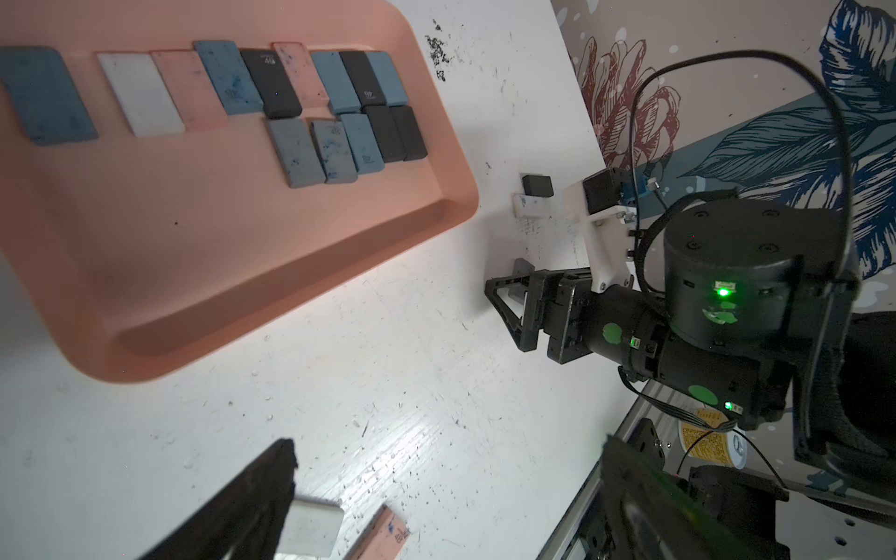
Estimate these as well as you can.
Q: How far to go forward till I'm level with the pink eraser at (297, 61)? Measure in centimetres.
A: 22.3 centimeters
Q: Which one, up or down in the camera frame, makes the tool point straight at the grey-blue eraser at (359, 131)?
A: up
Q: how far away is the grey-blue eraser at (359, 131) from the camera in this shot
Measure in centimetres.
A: 26.2 centimeters
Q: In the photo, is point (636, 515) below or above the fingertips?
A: below
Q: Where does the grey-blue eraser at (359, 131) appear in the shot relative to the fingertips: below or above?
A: above
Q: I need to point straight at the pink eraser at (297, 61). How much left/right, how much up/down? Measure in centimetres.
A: 11.5 centimeters to the left, 11.5 centimeters up
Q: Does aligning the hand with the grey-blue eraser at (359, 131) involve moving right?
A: no
